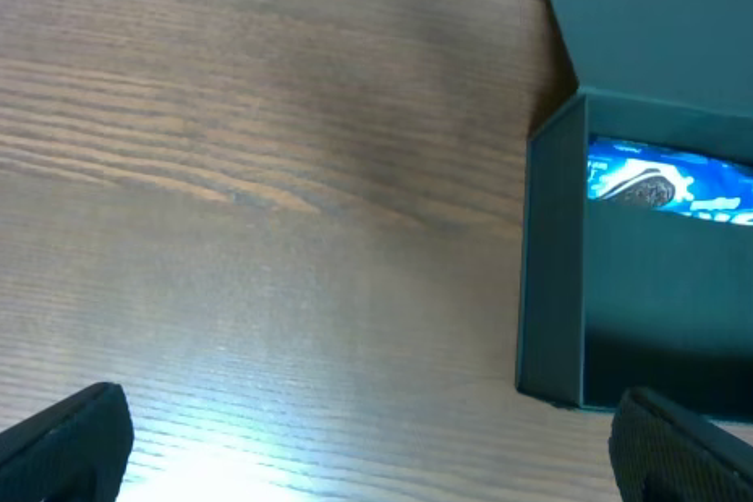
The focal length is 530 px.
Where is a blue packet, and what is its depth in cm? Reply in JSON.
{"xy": [642, 175], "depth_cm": 33.5}
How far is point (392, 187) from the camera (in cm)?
37.0
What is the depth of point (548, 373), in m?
0.31
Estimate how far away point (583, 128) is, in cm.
30.4
